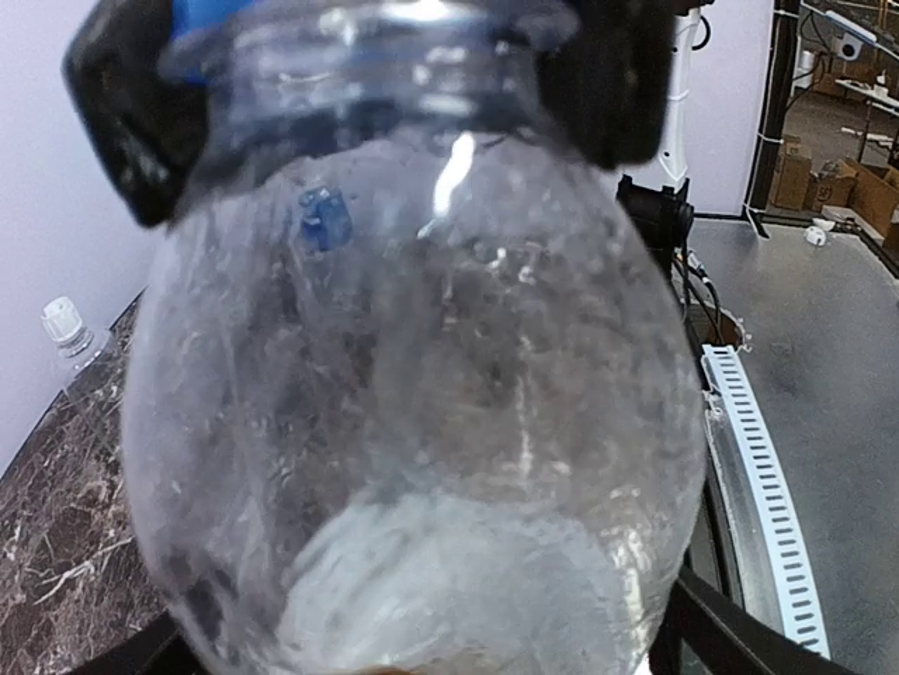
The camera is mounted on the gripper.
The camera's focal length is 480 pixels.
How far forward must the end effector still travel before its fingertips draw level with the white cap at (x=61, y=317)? approximately 22.8 centimeters
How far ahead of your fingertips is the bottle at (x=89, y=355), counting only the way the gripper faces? approximately 23.6 centimeters
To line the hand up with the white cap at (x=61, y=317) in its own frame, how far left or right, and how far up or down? left 31.3 centimeters / down 2.4 centimeters
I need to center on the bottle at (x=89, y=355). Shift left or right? left
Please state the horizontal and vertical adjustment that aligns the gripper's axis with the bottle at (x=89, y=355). left 29.9 centimeters / down 6.2 centimeters
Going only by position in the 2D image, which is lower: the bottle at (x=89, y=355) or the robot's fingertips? the robot's fingertips
